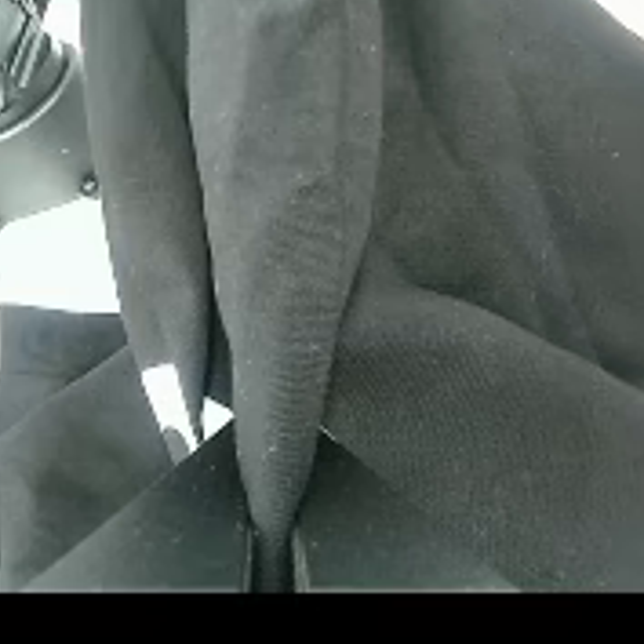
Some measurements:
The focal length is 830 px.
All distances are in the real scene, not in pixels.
Length of the straight line joining the spot at <78, 271> and the spot at <34, 260>? 5.8 cm
I want to know how far the spot at <70, 300> is from the camera. 57.0 cm
What is the depth value of the spot at <34, 260>? 62.2 cm
How far away does the spot at <96, 300> sit from the point where this was shot? 55.6 cm
I want to know how far the spot at <74, 201> is from the camera. 63.9 cm
Give me the range from the camera to the spot at <41, 285>. 59.8 cm
